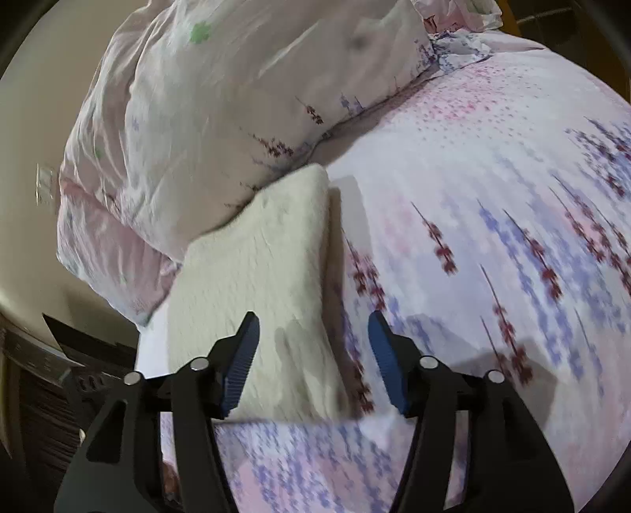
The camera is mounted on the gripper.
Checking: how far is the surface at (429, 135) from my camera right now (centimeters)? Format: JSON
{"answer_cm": 17.4}
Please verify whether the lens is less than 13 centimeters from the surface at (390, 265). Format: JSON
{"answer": false}
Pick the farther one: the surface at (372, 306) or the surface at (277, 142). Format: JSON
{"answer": "surface at (277, 142)"}
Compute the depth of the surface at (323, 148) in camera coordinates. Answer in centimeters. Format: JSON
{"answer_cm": 27.6}
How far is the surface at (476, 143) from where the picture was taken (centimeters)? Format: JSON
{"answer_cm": 14.0}
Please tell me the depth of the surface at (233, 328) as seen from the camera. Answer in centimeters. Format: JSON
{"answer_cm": 18.1}
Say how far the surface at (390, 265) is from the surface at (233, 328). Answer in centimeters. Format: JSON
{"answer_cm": 12.9}
